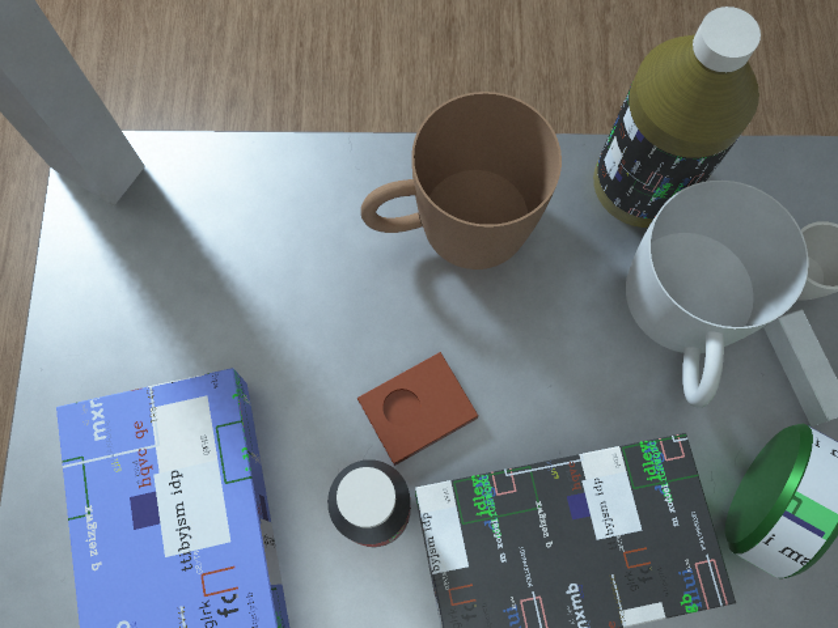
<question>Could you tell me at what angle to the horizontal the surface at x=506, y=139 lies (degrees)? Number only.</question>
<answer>85</answer>
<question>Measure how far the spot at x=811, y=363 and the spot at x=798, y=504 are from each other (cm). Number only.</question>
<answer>11.8</answer>
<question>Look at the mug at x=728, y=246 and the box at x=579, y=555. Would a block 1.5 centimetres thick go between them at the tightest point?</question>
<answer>yes</answer>
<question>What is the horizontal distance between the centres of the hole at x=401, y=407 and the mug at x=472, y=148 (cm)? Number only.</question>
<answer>14.2</answer>
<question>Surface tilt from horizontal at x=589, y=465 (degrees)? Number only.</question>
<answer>0</answer>
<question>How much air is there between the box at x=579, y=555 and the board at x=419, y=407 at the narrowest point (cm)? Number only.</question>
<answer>2.3</answer>
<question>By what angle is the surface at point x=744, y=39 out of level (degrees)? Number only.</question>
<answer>0</answer>
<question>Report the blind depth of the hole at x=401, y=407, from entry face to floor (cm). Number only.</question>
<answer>0.4</answer>
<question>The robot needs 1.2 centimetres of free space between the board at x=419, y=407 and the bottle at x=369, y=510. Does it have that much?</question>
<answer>no</answer>
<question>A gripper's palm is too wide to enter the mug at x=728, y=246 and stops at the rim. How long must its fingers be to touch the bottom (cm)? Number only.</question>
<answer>7.0</answer>
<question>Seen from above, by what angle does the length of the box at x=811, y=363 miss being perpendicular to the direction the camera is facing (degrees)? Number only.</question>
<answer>71</answer>
